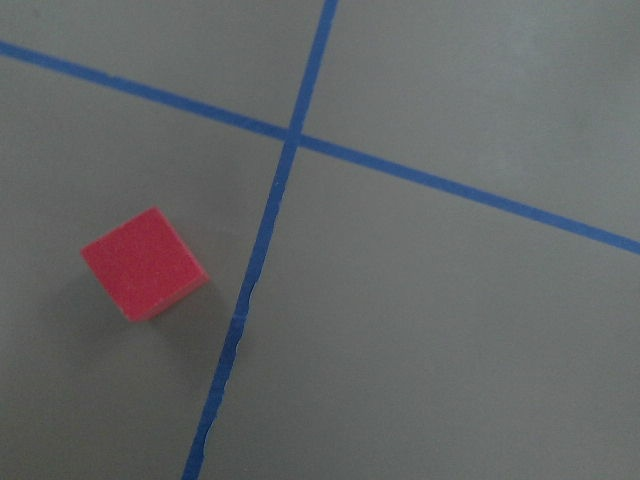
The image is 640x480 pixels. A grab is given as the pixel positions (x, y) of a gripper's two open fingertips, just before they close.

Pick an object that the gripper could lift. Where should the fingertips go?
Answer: [[103, 300], [201, 234]]

